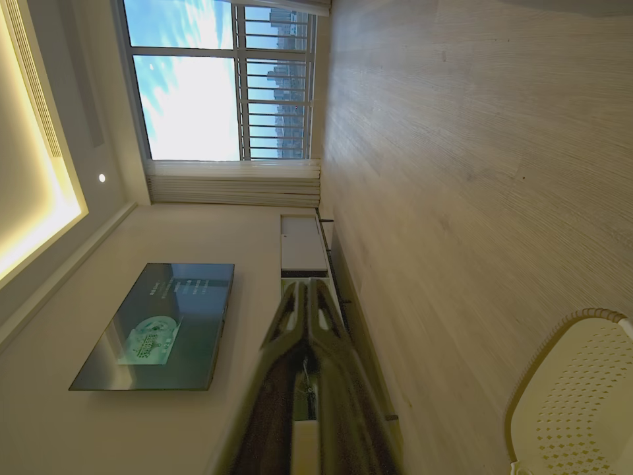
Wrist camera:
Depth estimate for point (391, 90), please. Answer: 149 cm
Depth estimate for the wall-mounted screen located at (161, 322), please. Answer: 209 cm
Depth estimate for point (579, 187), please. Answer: 56 cm
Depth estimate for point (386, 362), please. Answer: 160 cm
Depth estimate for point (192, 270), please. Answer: 263 cm
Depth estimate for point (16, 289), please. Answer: 242 cm
